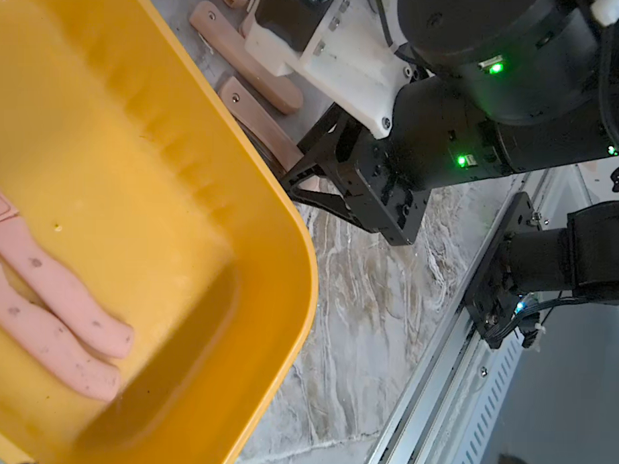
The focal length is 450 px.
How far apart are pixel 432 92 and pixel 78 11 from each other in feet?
0.601

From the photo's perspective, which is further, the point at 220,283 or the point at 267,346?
the point at 220,283

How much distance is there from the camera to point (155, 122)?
24.6 cm

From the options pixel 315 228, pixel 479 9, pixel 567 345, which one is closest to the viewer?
pixel 479 9

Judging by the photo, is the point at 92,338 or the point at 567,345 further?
the point at 567,345

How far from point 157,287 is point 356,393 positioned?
185mm

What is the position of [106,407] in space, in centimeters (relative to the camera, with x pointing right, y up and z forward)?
(-10.5, -8.5, 22.4)

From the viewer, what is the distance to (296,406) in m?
0.317

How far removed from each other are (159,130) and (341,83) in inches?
4.10

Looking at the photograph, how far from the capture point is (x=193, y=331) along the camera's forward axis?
0.263 meters

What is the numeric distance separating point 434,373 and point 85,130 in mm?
356

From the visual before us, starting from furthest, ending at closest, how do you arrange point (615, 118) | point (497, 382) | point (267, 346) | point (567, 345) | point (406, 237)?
1. point (567, 345)
2. point (497, 382)
3. point (406, 237)
4. point (267, 346)
5. point (615, 118)

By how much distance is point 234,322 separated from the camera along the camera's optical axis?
273mm

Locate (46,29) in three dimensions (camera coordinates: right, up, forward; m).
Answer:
(-0.138, 0.099, 0.222)

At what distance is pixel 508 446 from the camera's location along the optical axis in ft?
1.664

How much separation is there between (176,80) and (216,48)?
9.4 cm

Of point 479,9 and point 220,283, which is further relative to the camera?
point 220,283

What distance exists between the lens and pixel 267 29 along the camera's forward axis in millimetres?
223

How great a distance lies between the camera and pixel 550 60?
6.12 inches

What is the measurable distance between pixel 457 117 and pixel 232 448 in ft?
0.586

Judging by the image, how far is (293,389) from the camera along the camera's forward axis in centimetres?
31.7

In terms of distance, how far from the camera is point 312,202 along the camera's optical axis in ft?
1.031

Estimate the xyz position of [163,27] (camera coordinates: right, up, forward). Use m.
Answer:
(-0.070, 0.090, 0.207)
